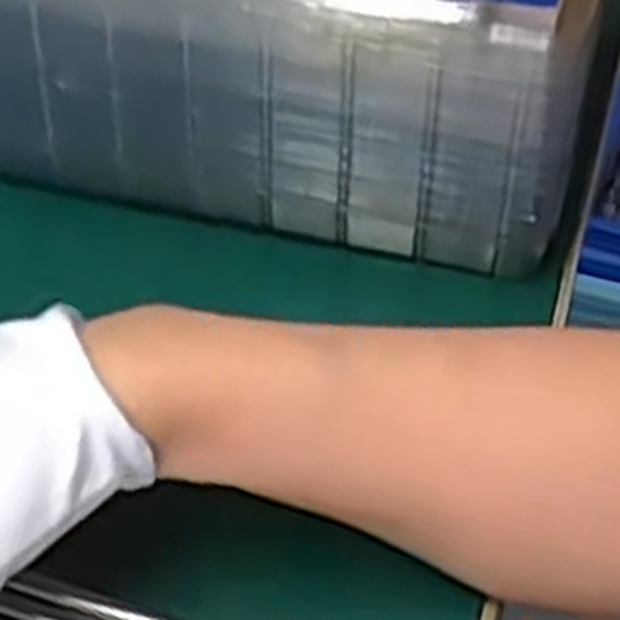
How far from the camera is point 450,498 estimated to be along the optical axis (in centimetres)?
34.2

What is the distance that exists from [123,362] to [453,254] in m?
0.17

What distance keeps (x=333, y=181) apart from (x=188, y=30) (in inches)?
2.98

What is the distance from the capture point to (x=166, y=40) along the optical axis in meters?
0.42

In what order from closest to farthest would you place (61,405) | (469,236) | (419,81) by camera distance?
(61,405) → (419,81) → (469,236)

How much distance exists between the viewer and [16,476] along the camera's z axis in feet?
1.03

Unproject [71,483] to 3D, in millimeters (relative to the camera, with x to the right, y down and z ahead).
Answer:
(-59, 42, 318)

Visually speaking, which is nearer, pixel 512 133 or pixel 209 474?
pixel 209 474

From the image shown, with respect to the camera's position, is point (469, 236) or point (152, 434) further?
point (469, 236)

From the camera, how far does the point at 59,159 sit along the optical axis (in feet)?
1.54

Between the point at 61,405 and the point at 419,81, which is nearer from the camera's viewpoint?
the point at 61,405

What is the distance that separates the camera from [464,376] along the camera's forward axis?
0.35m

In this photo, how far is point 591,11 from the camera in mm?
412

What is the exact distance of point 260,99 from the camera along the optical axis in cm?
43.2

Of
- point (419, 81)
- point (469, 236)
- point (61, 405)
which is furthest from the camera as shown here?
point (469, 236)

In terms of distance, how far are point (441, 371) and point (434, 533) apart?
0.141ft

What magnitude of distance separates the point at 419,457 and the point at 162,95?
169 millimetres

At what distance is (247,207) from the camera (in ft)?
1.54

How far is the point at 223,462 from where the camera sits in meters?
0.34

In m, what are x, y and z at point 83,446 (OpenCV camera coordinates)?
(-0.056, 0.034, 0.318)

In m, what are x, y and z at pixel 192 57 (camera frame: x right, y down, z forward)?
(-0.039, -0.085, 0.426)

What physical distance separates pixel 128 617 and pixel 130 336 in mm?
80

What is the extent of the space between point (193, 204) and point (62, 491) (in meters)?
0.18
